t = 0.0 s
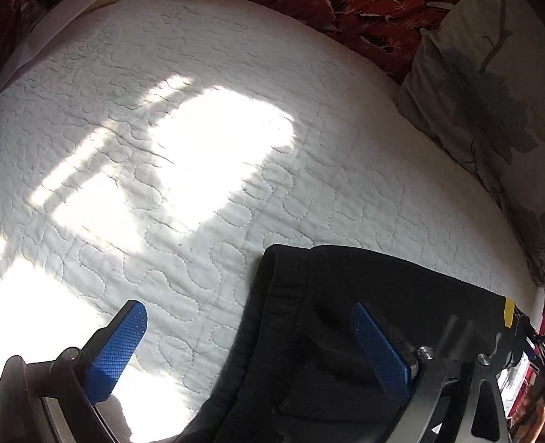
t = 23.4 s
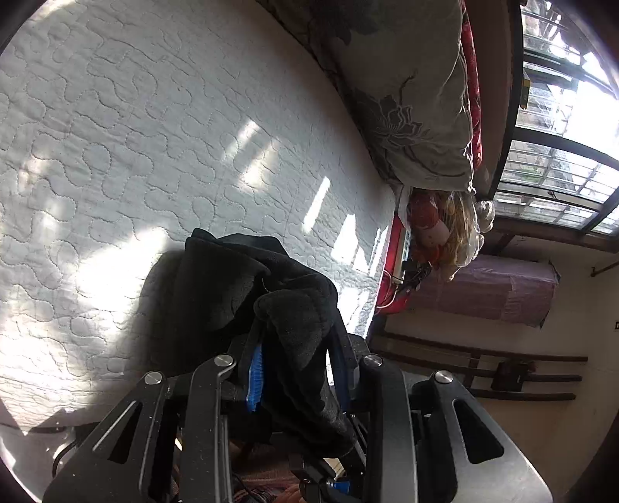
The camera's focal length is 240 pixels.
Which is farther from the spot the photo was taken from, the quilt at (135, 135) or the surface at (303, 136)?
surface at (303, 136)
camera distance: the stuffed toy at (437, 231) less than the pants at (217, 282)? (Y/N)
N
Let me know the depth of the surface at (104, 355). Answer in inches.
4.4
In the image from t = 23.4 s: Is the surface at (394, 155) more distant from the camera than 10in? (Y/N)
Y
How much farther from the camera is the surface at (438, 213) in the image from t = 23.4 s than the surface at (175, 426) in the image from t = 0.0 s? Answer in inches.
32.0
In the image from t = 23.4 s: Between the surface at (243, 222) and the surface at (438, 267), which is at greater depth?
surface at (438, 267)
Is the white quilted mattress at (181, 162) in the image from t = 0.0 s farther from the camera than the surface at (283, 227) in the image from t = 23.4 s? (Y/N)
N
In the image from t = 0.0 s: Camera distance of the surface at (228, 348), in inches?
6.0
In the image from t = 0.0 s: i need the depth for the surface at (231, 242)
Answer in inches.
6.9
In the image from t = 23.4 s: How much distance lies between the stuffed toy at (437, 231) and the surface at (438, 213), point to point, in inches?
3.6
